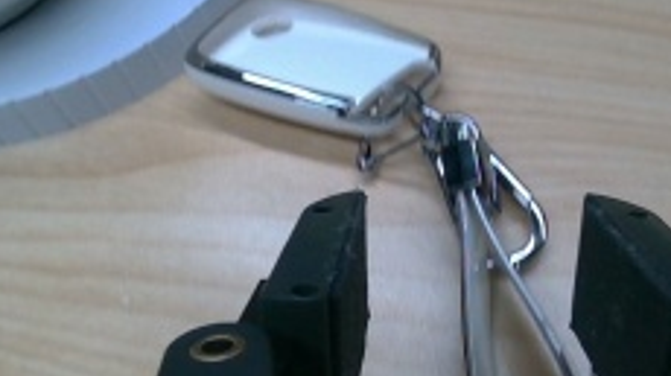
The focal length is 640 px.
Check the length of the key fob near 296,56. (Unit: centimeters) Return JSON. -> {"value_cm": 6.7}
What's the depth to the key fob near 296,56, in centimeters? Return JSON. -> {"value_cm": 17.6}
